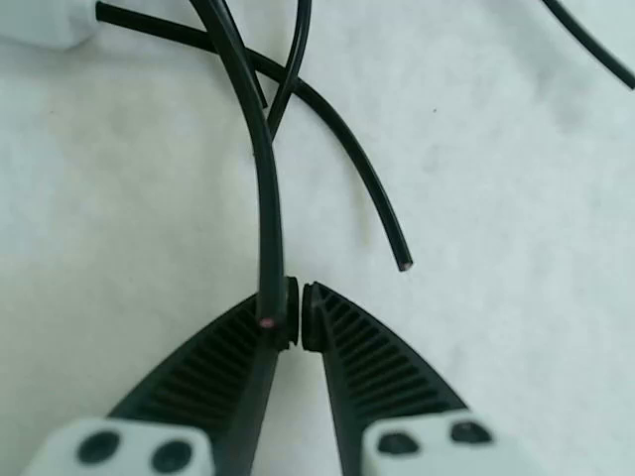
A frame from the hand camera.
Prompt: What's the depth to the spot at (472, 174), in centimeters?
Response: The camera is 15.1 cm from the spot at (472, 174).

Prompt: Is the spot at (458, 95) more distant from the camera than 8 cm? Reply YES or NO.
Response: YES.

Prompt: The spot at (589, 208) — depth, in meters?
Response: I'd say 0.149 m.

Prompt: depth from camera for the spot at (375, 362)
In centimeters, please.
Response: 10.0 cm or so.

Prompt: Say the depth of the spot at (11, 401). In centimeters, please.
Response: Approximately 14.3 cm.

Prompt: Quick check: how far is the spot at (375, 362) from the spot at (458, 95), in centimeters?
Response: 9.8 cm

